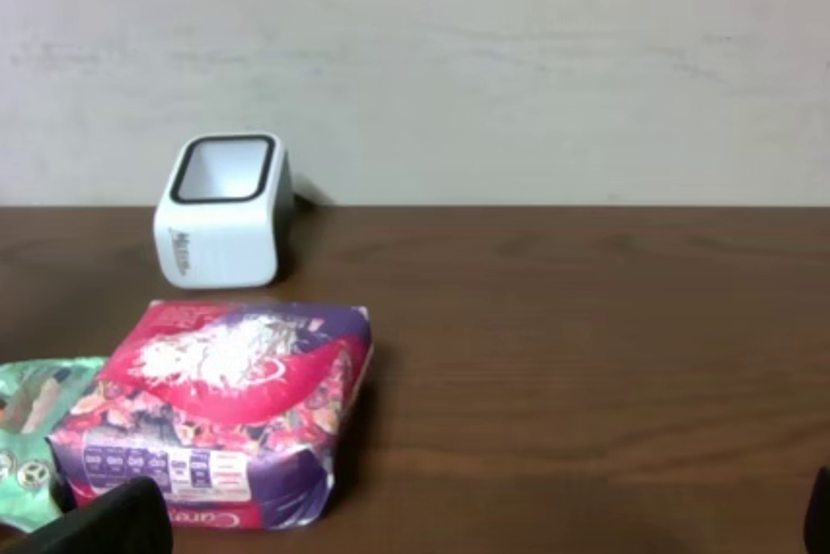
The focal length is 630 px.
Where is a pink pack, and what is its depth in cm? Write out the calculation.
Pixel: (207, 412)
Edge pixels: (69, 415), (345, 415)
Span in the image = 345 - 69 = 276 px
Actual span: about 12.1 cm
Depth = focal length * actual span / span in the image = 630 * 12.1 / 276 = 27.6 cm
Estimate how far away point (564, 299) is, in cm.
45.9
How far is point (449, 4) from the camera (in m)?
0.52
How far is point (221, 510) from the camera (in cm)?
27.4
